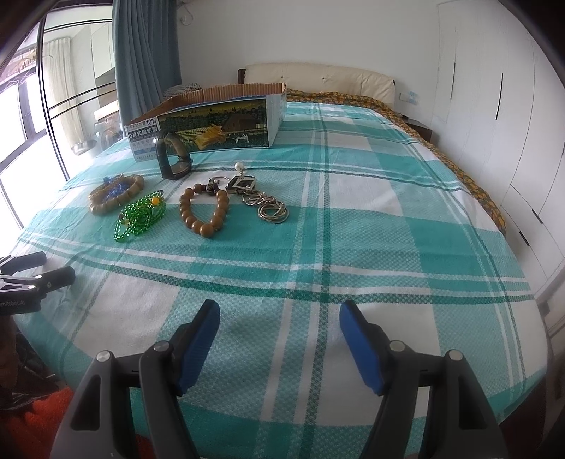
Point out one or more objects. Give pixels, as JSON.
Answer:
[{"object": "metal chain", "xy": [268, 208]}, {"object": "round-bead wooden bracelet", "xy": [208, 211]}]

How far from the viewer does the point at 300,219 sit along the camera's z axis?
0.18 m

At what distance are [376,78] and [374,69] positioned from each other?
16.9 cm

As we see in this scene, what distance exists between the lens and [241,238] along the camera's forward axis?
0.563 ft

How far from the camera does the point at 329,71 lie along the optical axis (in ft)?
5.55

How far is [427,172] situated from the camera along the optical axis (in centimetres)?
25.8

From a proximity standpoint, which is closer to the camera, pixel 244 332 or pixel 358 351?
pixel 358 351

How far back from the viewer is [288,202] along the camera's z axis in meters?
0.20

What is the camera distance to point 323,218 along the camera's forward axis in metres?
0.19

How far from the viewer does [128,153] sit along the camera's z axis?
1.287 feet

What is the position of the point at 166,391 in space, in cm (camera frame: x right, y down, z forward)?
(-3.5, 4.6, 5.0)

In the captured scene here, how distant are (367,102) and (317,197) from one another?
7.461 ft

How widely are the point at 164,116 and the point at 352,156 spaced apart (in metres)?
0.30

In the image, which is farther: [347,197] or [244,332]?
[347,197]

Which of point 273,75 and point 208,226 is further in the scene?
point 273,75

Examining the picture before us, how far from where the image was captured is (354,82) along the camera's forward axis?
1.73 m

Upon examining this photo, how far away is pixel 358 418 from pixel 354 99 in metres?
2.41

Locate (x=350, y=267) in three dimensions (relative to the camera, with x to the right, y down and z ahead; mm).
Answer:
(50, 16, 146)
